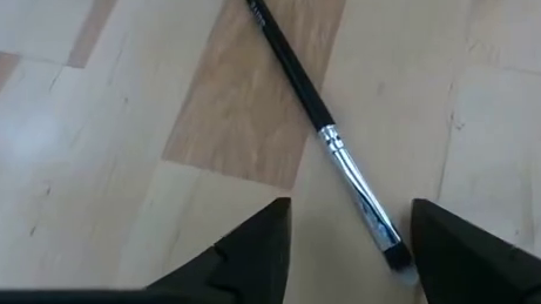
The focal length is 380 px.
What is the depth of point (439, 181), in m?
0.11
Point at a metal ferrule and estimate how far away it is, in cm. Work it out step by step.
Location: (381, 229)
Edge pixels: (328, 126), (391, 247)
Size in pixels = sqrt((391 - 328)^2 + (247 - 126)^2) = 136 px
True size: about 4.1 cm
Distance from the camera = focal length * true size / size in pixels = 380 * 4.1 / 136 = 11.5 cm
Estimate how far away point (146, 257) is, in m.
0.12
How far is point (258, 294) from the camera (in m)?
0.07
